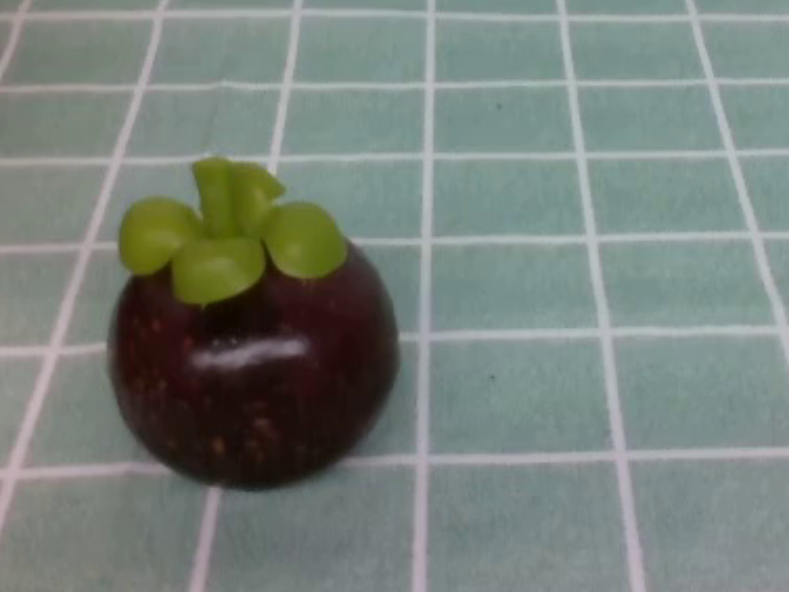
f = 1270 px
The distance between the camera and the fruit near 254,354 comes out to 27.9 centimeters.
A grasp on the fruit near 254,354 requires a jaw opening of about 6.4 centimeters.
